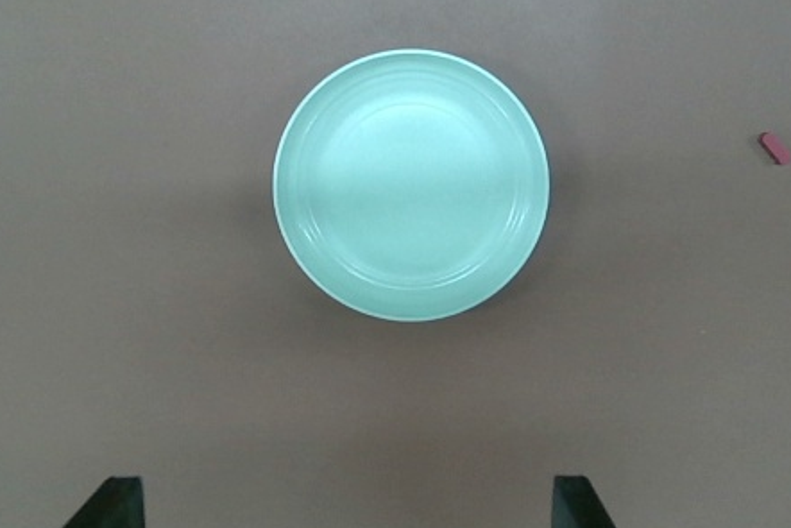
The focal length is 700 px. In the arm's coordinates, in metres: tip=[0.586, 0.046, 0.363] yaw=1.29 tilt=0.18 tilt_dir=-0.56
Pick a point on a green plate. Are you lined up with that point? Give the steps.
Green plate: pixel (410, 185)
Going straight down, the gripper lands at: (403, 186)
Error right in the picture ≈ 0.005 m
Error up in the picture ≈ 0.000 m
Picture right, in the arm's axes = (cos(yaw), sin(yaw)) = (cos(1.29), sin(1.29)) = (0.277, 0.961)
Picture up, in the arm's axes = (-sin(yaw), cos(yaw)) = (-0.961, 0.277)
Move = error right × picture right + error up × picture up = 0.005 × (0.277, 0.961) + 0.000 × (-0.961, 0.277) = (0.001, 0.005) m
New position = tip + move = (0.586, 0.046) + (0.001, 0.005) = (0.587, 0.051) m
Distance to move = √(0.001² + 0.005²) = 0.005 m
Lined up (within 0.02 m)? 0.005 < 0.02, so yes
